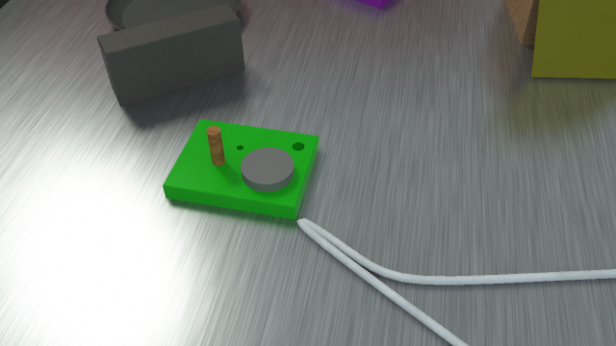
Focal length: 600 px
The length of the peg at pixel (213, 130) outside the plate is 3 cm.
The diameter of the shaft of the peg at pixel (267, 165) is 4 cm.
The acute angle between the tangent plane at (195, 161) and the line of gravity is 90 degrees.
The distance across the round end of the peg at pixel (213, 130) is 1 cm.
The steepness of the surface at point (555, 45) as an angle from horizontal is 60 degrees.
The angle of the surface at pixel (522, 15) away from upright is 0 degrees.
